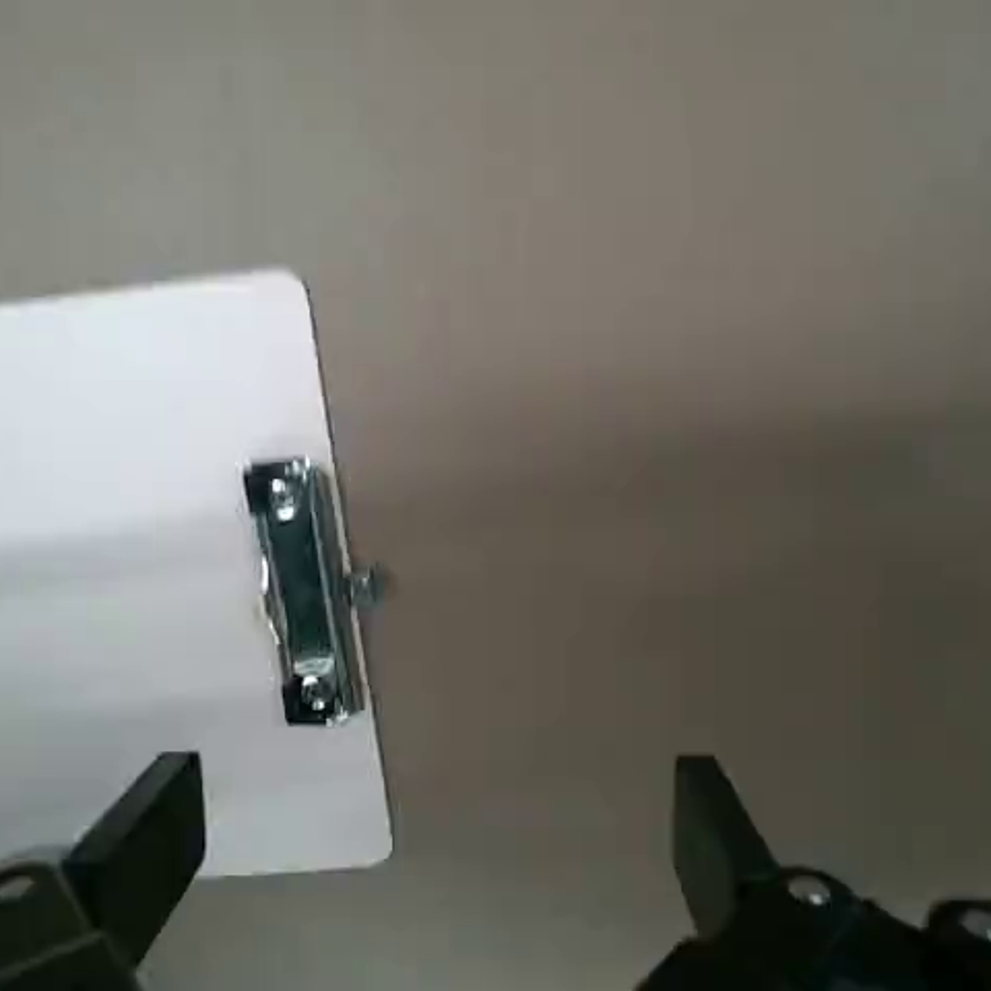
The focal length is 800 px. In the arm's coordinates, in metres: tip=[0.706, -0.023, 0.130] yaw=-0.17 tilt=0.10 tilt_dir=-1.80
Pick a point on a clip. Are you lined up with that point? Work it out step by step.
Clip: at (302, 591)
Spot straight below the gripper: (471, 569)
Offset right in the image ≈ -0.058 m
Offset up in the image ≈ -0.005 m
Image right, in the arm's axes = (cos(yaw), sin(yaw)) = (cos(-0.17), sin(-0.17)) = (0.986, -0.169)
Image up, in the arm's axes = (-sin(yaw), cos(yaw)) = (0.169, 0.986)
Move = offset right * image right + offset up * image up = -0.058 * (0.986, -0.169) + (-0.005) * (0.169, 0.986) = (-0.058, 0.005) m
Target = tip + move = (0.706, -0.023) + (-0.058, 0.005) = (0.648, -0.018) m
Distance to move = sqrt((-0.058)^2 + 0.005^2) = 0.058 m
Lined up (within 0.02 m)? 0.058 >= 0.02, so no
